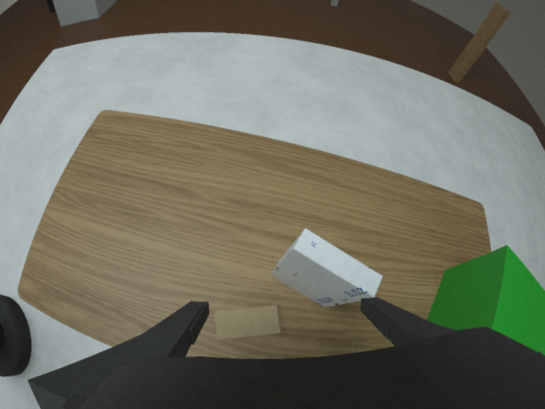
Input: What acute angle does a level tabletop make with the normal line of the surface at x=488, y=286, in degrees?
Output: 0°
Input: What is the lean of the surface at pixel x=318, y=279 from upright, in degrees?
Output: 0°
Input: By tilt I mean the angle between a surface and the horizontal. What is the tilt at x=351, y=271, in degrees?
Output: 0°
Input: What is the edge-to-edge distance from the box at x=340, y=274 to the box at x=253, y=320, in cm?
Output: 2cm
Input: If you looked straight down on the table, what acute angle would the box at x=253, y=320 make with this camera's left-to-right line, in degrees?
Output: 7°
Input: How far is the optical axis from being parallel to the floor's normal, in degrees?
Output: 27°
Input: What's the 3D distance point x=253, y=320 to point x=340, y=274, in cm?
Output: 10cm
